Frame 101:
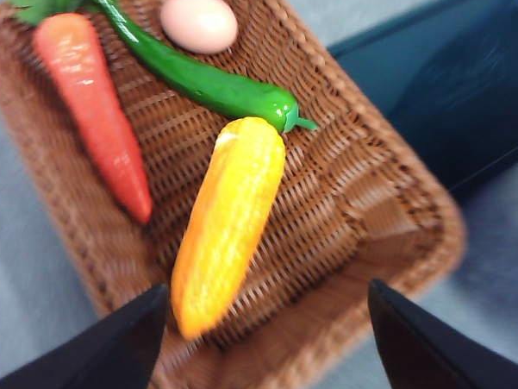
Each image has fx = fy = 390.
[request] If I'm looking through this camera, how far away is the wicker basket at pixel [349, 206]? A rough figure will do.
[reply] 278 millimeters
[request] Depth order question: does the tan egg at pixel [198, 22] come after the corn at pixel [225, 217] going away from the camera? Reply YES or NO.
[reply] YES
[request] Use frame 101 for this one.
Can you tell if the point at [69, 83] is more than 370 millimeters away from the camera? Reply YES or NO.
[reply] NO
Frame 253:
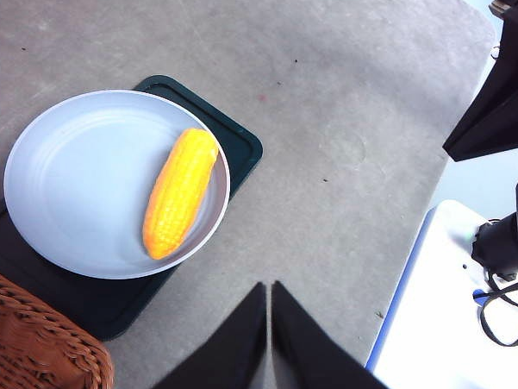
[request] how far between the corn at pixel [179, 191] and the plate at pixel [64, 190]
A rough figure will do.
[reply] 112 millimeters
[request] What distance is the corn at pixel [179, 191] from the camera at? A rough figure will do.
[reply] 381 millimeters
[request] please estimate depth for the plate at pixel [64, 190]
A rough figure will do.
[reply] 389 millimeters
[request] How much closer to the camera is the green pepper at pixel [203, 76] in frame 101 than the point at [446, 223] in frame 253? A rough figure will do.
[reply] 203 millimeters
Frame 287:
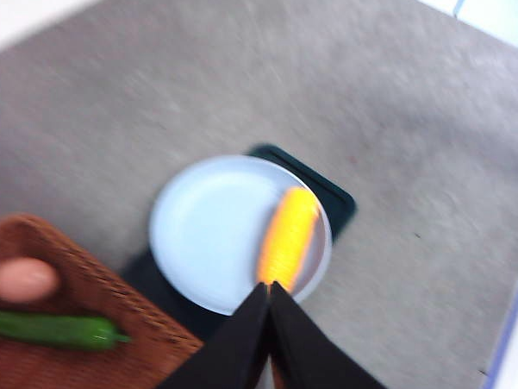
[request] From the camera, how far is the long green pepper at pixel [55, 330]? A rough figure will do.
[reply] 362 millimeters
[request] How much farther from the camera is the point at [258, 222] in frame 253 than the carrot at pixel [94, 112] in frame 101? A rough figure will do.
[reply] 174 millimeters
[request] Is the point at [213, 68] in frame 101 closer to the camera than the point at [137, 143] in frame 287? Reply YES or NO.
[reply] YES
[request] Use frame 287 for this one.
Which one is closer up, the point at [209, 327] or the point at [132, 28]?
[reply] the point at [209, 327]
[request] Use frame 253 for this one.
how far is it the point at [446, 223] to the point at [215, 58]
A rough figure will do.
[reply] 365 millimeters
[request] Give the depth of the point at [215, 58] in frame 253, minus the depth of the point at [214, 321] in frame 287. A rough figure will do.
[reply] 105 millimeters
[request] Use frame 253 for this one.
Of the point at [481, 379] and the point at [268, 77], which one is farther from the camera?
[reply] the point at [268, 77]
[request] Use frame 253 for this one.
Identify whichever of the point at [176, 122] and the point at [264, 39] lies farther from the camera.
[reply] the point at [264, 39]
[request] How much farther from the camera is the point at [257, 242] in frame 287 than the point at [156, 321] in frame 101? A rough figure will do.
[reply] 359 millimeters
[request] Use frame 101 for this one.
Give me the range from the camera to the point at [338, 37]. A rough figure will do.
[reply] 349 millimeters
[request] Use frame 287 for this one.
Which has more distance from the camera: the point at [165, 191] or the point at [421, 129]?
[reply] the point at [421, 129]
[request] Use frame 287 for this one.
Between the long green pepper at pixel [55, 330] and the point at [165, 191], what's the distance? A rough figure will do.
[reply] 202 millimeters
